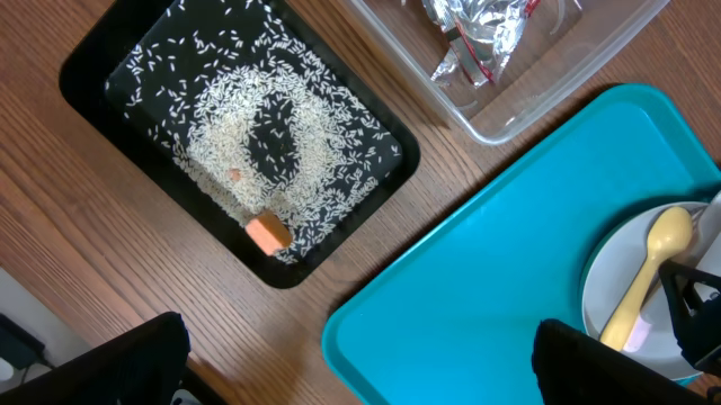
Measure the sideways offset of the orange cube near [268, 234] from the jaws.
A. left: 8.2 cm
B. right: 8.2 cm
A
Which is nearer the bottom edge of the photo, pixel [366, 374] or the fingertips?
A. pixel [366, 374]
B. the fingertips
A
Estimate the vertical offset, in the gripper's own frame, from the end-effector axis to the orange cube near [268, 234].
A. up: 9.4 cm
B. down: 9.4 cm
B
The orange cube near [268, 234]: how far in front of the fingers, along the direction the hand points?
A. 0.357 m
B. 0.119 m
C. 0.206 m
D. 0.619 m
C
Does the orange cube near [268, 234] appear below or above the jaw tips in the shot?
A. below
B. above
B
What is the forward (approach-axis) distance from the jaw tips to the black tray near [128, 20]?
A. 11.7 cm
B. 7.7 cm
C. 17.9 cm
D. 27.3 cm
D
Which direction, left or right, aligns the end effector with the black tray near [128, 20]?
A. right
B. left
B
